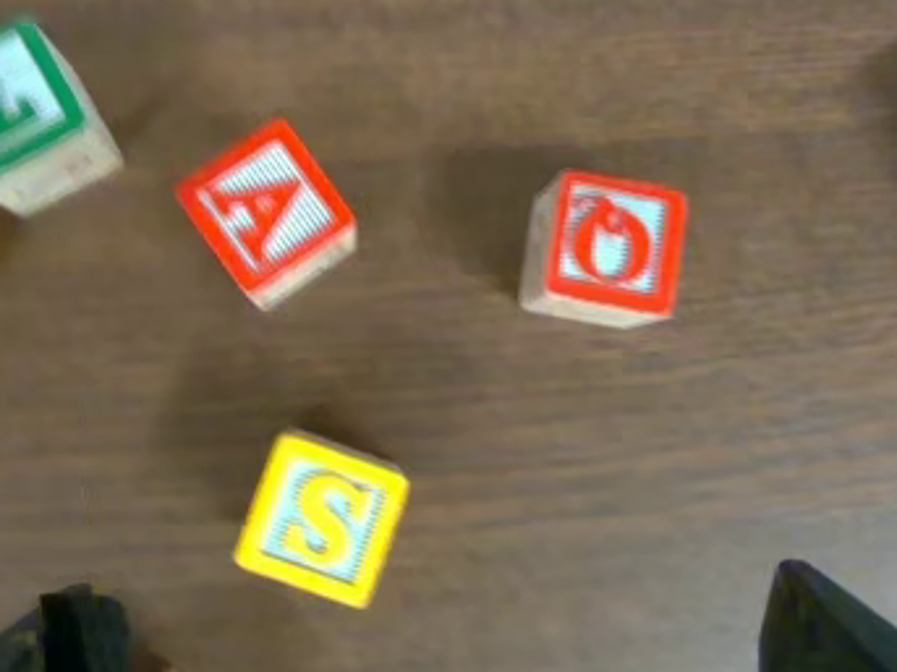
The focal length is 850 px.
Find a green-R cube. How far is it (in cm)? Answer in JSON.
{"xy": [14, 118], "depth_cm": 19.0}
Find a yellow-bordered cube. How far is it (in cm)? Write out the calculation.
Location: (317, 534)
Edges: (299, 588), (348, 450)
Apparent span = √((348 − 299)² + (588 − 450)²) = 146 px
Physical span ≈ 3.2 cm
Distance from the camera = focal length × physical span ÷ apparent span = 850 × 3.2 ÷ 146 = 18.6 cm
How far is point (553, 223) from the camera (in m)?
0.199
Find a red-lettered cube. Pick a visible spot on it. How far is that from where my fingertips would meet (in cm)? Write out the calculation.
Where the fingertips would meet: pixel (406, 628), depth ≈ 9.5 cm
Red-lettered cube: pixel (270, 213), depth ≈ 19.4 cm
Ahead = object depth − fingertip depth = 19.4 − 9.5 = 9.9 cm
Right of the fingertips ≈ -3.2 cm
Down from the fingertips ≈ -6.0 cm
Distance = √(ahead² + right² + down²) = √(9.9² + (-3.2)² + (-6.0)²) = 12.0 cm
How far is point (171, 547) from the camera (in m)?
0.215
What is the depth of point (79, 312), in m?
0.218
